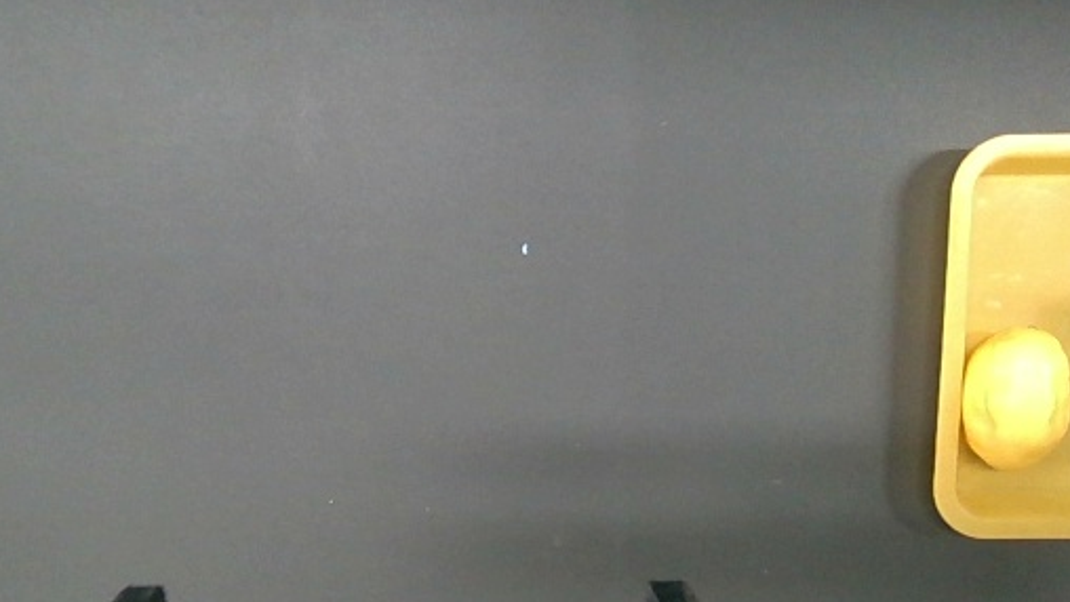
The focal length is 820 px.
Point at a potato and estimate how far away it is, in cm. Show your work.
Pixel: (1018, 398)
Edge pixels: (1016, 329), (1016, 468)
Apparent span = 468 - 329 = 139 px
Actual span ≈ 9.0 cm
Depth = focal length · actual span / apparent span = 820 · 9.0 / 139 = 53.1 cm
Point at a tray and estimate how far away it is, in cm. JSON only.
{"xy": [950, 342], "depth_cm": 53.2}
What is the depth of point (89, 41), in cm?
53.7
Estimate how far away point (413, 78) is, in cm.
53.7
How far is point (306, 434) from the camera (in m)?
0.568
